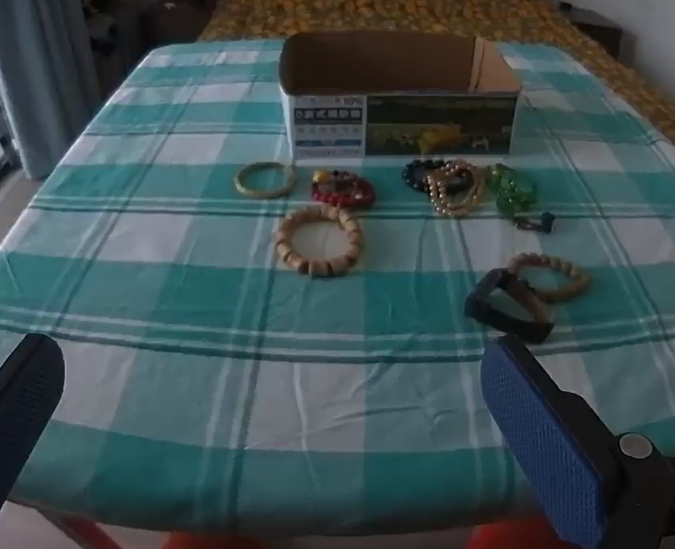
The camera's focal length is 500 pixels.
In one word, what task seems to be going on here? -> Tidying
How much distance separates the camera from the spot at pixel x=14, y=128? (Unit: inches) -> 64.9
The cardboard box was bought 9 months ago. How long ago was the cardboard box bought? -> The cardboard box was bought 9 months ago.
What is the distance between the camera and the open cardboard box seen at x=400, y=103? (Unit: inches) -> 20.7
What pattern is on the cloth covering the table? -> Checked, or plaid
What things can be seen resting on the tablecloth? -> An open cardboard box, several bracelets and a dark wristband
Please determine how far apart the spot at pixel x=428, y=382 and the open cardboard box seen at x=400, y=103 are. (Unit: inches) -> 12.5
